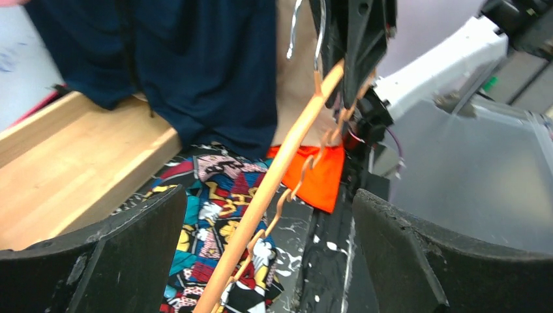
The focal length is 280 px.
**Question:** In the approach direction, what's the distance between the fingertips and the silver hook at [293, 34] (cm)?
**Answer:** Still 37.5cm.

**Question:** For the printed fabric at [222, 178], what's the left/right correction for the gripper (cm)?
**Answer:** Just about 7.8cm to the left.

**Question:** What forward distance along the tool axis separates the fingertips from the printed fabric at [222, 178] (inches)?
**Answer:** Roughly 7.3in ahead of the tips.

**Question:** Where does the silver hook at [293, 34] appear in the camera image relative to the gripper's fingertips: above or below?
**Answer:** In the camera image, the silver hook at [293, 34] is above the gripper's fingertips.

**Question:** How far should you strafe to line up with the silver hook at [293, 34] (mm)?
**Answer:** From here, 38mm to the right.

